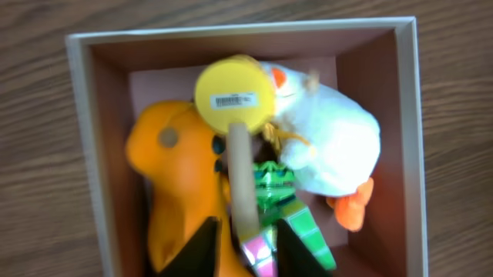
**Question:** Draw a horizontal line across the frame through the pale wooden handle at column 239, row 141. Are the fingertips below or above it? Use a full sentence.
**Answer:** The fingertips appear below the pale wooden handle at column 239, row 141 in the frame.

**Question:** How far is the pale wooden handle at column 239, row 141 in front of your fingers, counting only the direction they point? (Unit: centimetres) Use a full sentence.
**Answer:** Along where the gripper points, the separation between its tips and the pale wooden handle at column 239, row 141 is 7.6 centimetres.

